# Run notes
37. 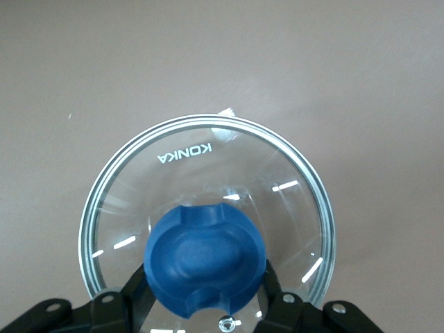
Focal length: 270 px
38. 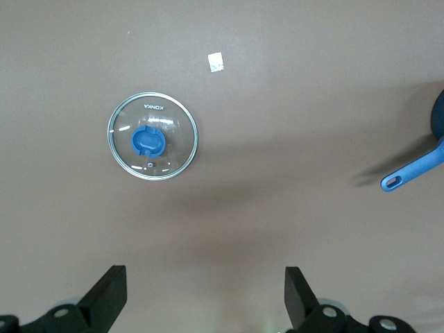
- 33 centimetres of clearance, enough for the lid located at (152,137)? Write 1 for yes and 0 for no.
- 1
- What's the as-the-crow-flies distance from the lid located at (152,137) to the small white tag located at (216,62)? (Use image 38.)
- 18.1 centimetres
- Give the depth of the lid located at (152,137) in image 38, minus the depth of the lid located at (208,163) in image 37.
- 20.1 centimetres
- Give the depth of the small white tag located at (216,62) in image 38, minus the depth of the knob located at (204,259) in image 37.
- 35.7 centimetres
